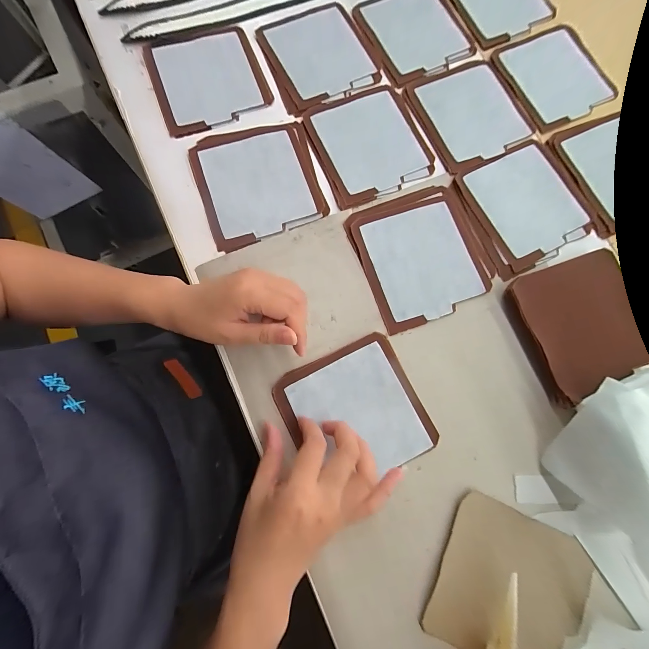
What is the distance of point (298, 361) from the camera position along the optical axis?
312mm

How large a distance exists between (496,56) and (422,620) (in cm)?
63.2

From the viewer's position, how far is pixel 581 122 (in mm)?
373

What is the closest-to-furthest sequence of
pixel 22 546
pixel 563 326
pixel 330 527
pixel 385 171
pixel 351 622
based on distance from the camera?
1. pixel 22 546
2. pixel 330 527
3. pixel 351 622
4. pixel 563 326
5. pixel 385 171

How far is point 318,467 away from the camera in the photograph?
23.7cm

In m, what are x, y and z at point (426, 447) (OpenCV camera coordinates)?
(0.099, 0.120, 0.295)

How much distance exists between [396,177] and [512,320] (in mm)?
206

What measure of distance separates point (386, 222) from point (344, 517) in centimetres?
29.3

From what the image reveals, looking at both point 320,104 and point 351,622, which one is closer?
point 351,622

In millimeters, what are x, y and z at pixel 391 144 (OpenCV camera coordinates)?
(78, -210, 354)

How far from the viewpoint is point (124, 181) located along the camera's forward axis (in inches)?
34.46

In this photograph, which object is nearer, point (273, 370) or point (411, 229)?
point (273, 370)

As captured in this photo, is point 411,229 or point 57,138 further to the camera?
point 57,138

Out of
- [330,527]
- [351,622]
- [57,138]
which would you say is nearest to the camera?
[330,527]

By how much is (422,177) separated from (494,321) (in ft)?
0.609

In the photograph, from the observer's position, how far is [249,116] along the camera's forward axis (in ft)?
1.194

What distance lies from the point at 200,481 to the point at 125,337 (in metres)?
0.267

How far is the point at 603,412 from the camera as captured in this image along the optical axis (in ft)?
0.850

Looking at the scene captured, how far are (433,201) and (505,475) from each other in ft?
0.986

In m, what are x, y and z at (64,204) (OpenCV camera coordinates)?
(-0.549, -0.253, 0.639)

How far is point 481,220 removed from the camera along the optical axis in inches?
13.68

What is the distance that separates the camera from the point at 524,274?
0.328m

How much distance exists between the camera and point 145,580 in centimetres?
22.7
